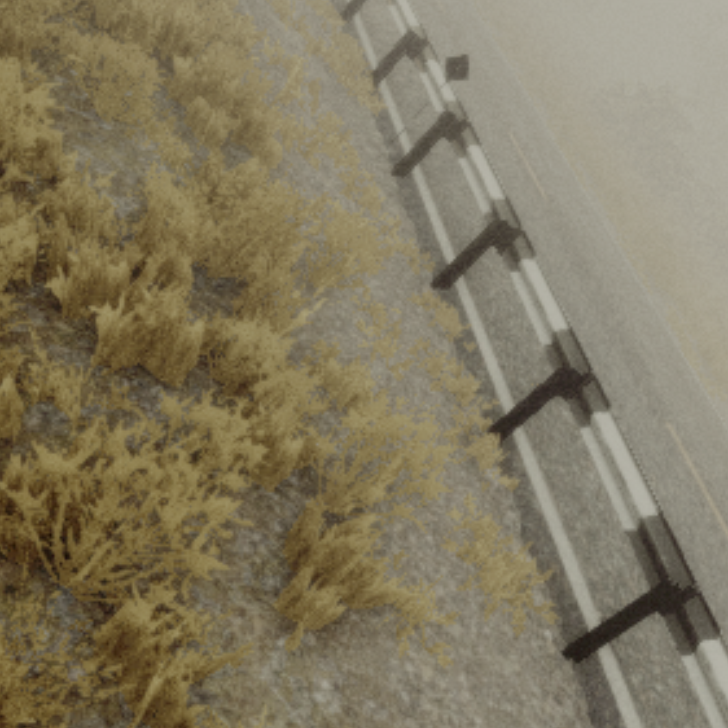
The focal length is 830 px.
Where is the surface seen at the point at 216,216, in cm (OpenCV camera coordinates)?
(-80, -82, 535)

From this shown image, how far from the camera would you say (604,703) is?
486 cm

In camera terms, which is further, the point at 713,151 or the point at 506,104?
the point at 713,151

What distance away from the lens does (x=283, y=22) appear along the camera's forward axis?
10.4 m

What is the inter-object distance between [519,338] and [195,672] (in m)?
5.82

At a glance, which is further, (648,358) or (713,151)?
(713,151)

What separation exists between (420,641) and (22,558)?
1977 mm

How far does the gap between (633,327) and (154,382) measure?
941 cm

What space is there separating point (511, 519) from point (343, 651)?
7.70 ft

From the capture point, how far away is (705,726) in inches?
209

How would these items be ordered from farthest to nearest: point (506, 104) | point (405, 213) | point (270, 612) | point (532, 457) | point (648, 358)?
point (506, 104) > point (648, 358) > point (405, 213) > point (532, 457) > point (270, 612)

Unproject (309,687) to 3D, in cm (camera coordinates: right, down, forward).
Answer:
(-23, 143, 361)

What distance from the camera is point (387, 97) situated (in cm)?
1107

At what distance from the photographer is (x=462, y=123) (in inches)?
364

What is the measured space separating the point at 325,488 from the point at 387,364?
1.75 m

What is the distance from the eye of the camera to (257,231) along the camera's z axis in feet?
18.4

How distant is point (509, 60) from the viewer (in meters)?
25.5

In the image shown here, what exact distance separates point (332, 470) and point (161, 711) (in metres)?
2.07

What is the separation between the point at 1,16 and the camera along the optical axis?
579cm

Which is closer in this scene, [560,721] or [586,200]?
[560,721]

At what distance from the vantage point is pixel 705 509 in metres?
8.67

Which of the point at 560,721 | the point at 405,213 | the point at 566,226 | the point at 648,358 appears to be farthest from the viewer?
the point at 566,226

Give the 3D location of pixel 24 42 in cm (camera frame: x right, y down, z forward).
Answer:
(-191, -184, 583)
